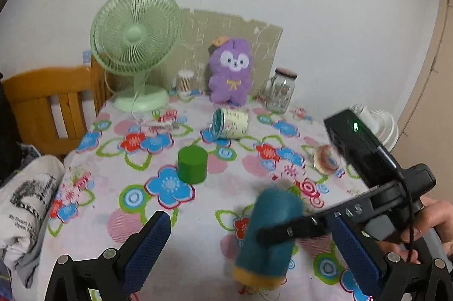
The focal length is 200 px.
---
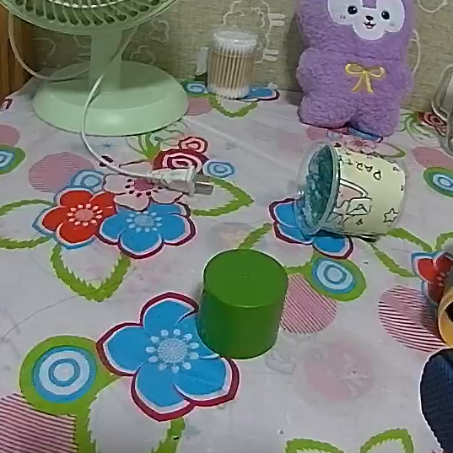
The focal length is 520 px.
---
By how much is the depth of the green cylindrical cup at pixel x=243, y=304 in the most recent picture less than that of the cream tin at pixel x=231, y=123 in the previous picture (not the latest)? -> 123 mm
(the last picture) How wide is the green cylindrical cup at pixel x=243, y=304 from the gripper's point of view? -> 47 mm
